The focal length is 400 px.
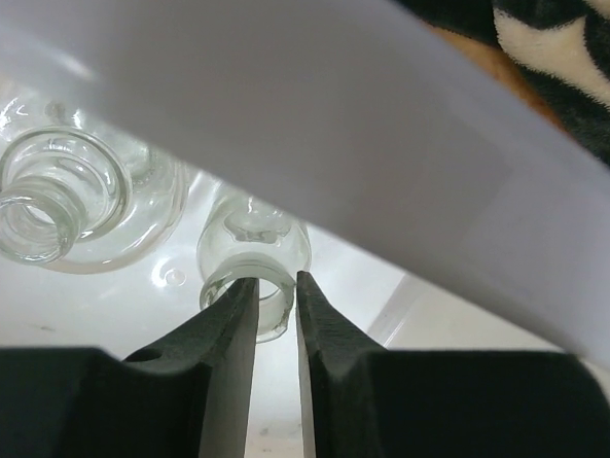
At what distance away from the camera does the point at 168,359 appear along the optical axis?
69 mm

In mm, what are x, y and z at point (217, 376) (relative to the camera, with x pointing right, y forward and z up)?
(-17, 78, -29)

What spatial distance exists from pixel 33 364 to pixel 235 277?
0.105m

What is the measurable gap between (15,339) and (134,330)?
62 mm

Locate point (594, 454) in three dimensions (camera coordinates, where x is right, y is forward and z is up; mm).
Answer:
(21, 29, -16)

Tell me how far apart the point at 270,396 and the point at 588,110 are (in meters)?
0.237

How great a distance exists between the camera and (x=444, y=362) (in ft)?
0.109

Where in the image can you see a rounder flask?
(81,205)

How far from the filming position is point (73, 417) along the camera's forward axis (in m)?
0.034

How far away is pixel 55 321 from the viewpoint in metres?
0.214

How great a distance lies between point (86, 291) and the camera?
0.211 meters

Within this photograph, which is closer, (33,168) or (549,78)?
(33,168)

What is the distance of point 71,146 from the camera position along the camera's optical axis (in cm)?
12.7

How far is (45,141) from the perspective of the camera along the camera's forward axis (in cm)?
12.3

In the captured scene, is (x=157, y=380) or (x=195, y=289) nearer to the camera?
(x=157, y=380)

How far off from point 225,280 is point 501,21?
0.514ft

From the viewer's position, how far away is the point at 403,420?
0.032 meters

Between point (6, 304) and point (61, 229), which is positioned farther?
point (6, 304)

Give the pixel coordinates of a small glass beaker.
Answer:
[251,246]
